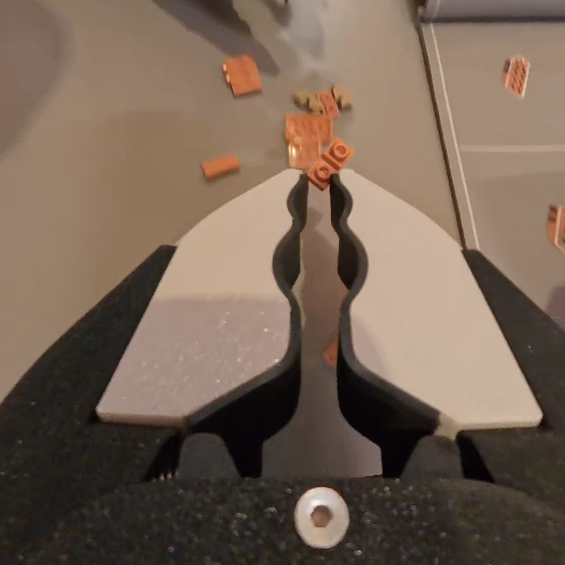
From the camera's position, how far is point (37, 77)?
242 mm

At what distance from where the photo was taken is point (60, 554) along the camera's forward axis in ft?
0.177

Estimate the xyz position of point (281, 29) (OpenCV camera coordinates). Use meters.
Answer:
(-0.001, -0.151, 0.246)

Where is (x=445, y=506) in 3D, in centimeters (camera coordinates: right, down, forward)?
(1.9, 2.5, 5.5)

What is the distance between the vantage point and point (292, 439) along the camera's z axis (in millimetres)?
178

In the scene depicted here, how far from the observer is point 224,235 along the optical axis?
100 millimetres

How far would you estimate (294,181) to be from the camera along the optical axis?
4.51 inches

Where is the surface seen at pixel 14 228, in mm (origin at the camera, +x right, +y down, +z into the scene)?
(-120, -27, 213)

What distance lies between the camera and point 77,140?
22.7 centimetres

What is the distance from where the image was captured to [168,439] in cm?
6.7

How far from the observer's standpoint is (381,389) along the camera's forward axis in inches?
2.78

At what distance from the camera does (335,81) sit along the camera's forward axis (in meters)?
0.231
